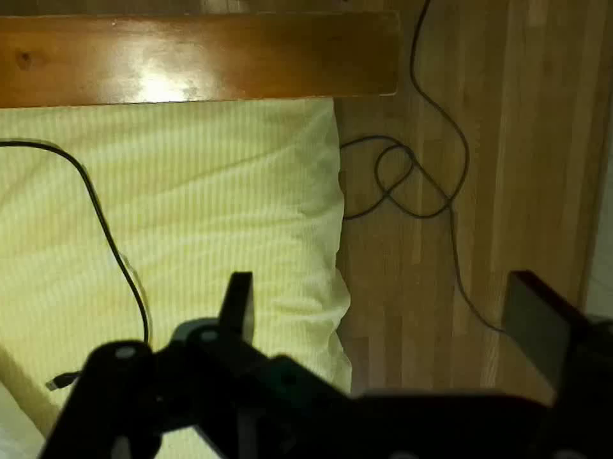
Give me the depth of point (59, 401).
about 55.1 centimeters

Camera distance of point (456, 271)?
about 144.9 centimeters

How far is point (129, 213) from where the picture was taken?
about 48.2 centimeters

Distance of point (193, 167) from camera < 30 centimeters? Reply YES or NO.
NO

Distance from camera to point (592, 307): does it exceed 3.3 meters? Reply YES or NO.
NO

